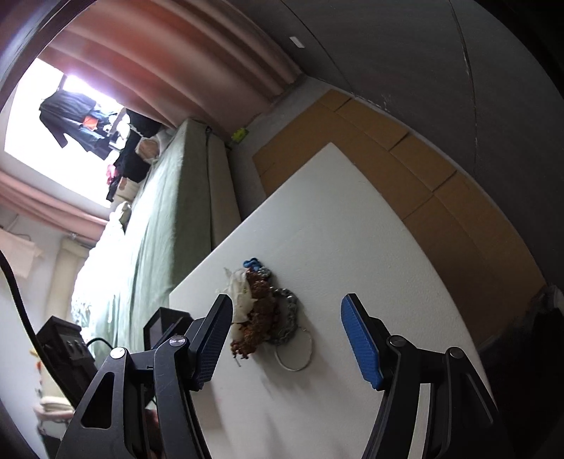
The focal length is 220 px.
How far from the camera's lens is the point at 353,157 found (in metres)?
0.792

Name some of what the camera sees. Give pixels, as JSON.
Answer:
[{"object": "ring", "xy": [294, 353]}, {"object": "grey chain", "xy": [290, 318]}]

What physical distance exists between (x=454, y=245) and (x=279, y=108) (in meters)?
1.388

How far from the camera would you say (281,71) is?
3.845ft

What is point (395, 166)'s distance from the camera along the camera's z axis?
657 mm

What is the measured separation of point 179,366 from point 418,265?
0.173m

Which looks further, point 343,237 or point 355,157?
point 355,157

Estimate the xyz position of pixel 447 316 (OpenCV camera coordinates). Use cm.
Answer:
(12.1, 5.5, 12.3)

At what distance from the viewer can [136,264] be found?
727 millimetres

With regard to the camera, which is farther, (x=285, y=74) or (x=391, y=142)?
(x=285, y=74)

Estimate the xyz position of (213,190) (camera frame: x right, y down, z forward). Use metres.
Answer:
(-0.319, -0.235, 0.913)

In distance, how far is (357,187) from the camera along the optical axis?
8.43 inches

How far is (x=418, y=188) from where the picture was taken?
1.907ft

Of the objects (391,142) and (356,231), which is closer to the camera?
(356,231)

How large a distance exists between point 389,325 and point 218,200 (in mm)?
859

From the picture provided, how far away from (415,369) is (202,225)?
72.9cm

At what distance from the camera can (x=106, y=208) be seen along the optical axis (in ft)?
5.220

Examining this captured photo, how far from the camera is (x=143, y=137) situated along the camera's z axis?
1282mm
